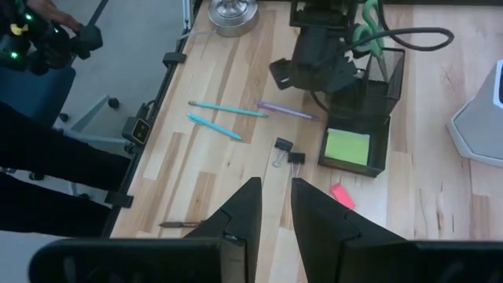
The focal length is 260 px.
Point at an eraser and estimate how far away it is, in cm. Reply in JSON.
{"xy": [338, 191], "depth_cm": 45.6}
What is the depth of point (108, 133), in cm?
164.3
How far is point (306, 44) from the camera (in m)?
0.34
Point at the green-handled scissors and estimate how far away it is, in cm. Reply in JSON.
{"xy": [367, 30], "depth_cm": 35.8}
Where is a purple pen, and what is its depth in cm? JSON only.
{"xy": [266, 105], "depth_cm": 54.9}
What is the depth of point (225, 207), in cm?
7.5
